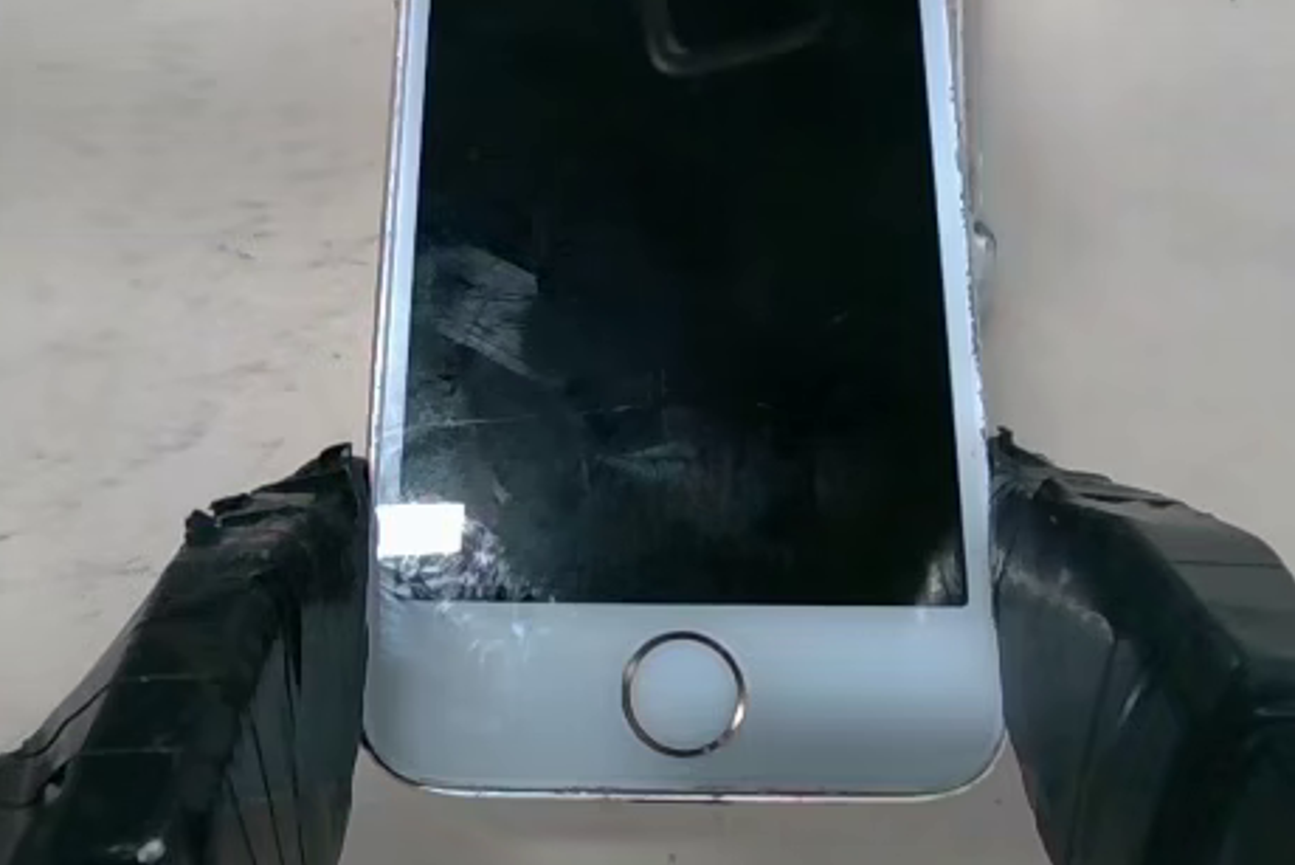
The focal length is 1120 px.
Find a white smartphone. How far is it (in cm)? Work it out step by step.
Location: (679, 401)
Edges: (384, 267), (967, 267)
Apparent size = 967 − 384 = 583 px
True size ≈ 5.5 cm
Depth = focal length × true size / apparent size = 1120 × 5.5 / 583 = 10.6 cm
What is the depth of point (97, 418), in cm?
11.9
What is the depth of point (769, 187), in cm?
10.5
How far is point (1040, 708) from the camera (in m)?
0.085
